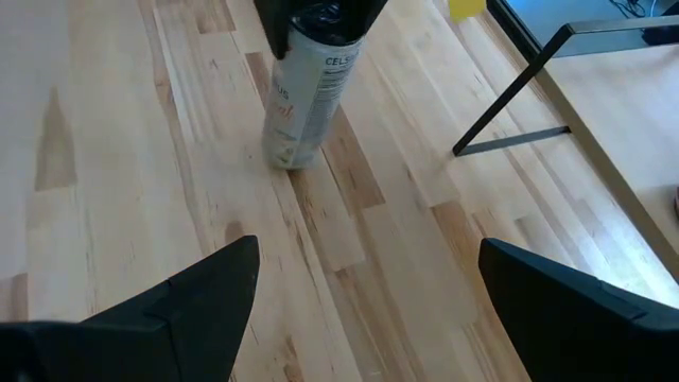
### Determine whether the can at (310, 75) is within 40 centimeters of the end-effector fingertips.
yes

